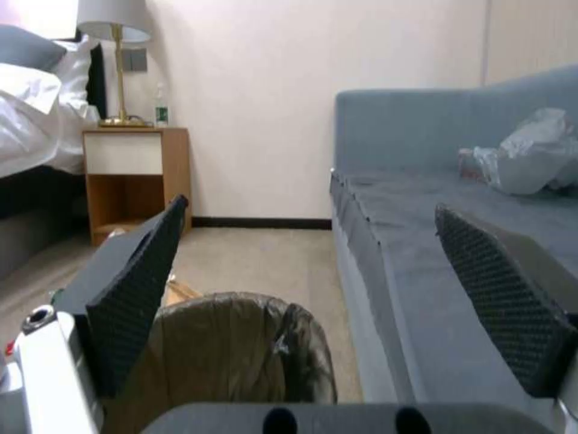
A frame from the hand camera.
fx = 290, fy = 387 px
**Question:** Depth reading at the can at [241, 349]? Round it. Tell me briefly.
**Answer:** Maybe 39 centimetres.

**Question:** At what distance from the camera does the surface at [366, 317] appear? Round it. Tell me briefly.
**Answer:** Maybe 43 centimetres.

**Question:** what depth is the surface at [403, 65] at
Round it. Tell me briefly.
**Answer:** 143 centimetres.

